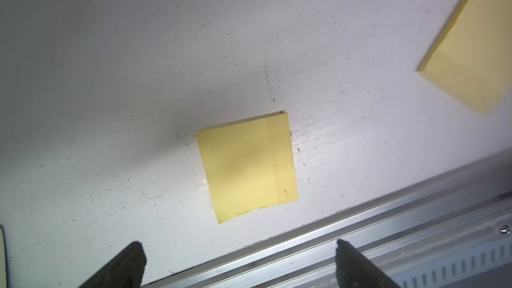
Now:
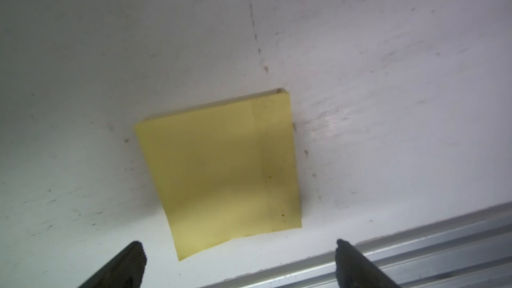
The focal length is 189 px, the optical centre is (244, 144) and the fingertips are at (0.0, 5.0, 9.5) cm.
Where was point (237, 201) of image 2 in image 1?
[255, 183]
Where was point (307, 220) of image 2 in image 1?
[301, 195]
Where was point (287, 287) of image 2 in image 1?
[289, 250]
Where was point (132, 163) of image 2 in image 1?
[188, 159]
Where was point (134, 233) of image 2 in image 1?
[184, 210]
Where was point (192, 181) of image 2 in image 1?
[228, 169]
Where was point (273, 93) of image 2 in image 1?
[278, 113]
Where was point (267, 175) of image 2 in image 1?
[275, 164]
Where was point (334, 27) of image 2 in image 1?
[311, 77]
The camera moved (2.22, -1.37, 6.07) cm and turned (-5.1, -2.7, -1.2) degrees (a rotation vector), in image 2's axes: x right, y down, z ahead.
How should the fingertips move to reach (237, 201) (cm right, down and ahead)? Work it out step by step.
Match in image 1: (255, 183)
Lens distortion: small
Without the rotation = (255, 183) rotated by (5.1, 2.7, 1.2) degrees = (263, 166)
Parallax in y = 166 - 201 = -35 px
Pixels from centre = 166 - 144 = 22 px
Depth = (focal length * move down - pixels from centre * move ahead) / parallax = (189 * (-1.37) - 22 * 6.07) / (-35) = (-258.93 - 133.54) / (-35) = -392.47 / (-35) = 11.2 cm
Right of the camera ~ -0.4 cm
Down from the camera ~ 3.2 cm
Offset = (right, down, depth) - fingertips = (-0.4, 3.2, 11.2) - (0.0, 5.0, 9.5) = (-0.4, -1.8, 1.7) cm
Between the fingers? no
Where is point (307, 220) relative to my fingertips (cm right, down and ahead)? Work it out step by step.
Match in image 1: (301, 195)
Lens distortion: small
Without the rotation = (301, 195) rotated by (5.1, 2.7, 1.2) degrees = (309, 179)
Parallax in y = 179 - 220 = -41 px
Pixels from centre = 179 - 144 = 35 px
Depth = (focal length * move down - pixels from centre * move ahead) / parallax = (189 * (-1.37) - 35 * 6.07) / (-41) = (-258.93 - 212.45) / (-41) = -471.38 / (-41) = 11.5 cm
Right of the camera ~ 3.8 cm
Down from the camera ~ 4.3 cm
Offset = (right, down, depth) - fingertips = (3.8, 4.3, 11.5) - (0.0, 5.0, 9.5) = (3.8, -0.7, 2.0) cm
Between the fingers? no
